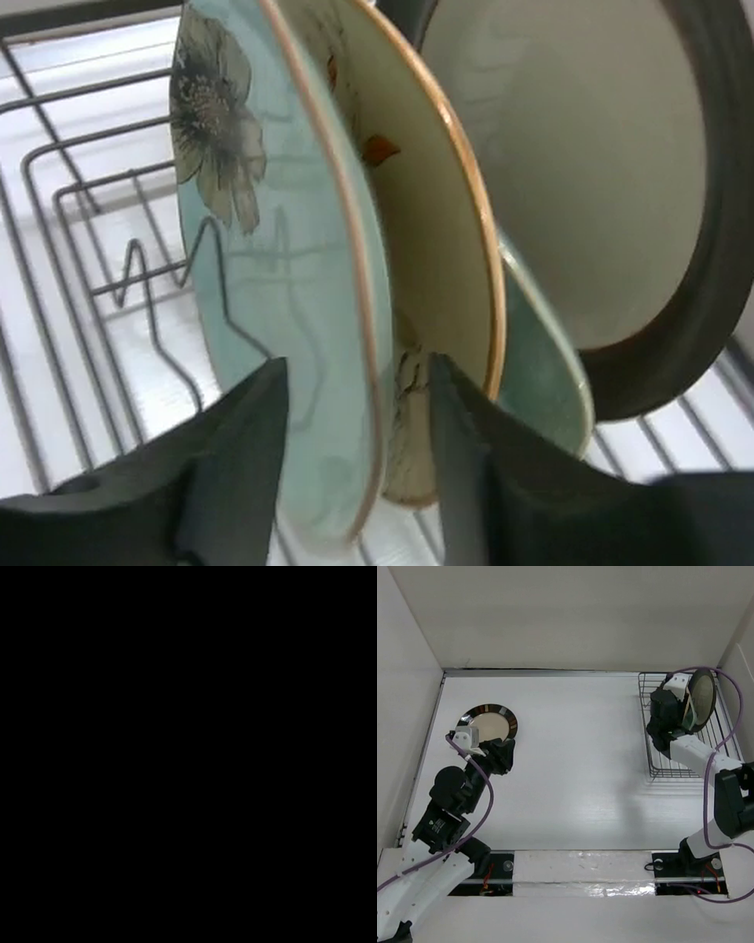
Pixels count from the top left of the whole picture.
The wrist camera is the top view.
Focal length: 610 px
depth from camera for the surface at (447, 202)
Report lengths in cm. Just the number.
15.4
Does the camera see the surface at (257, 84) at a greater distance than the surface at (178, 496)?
yep
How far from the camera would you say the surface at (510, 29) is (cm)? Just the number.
24.2
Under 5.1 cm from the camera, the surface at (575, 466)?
nope
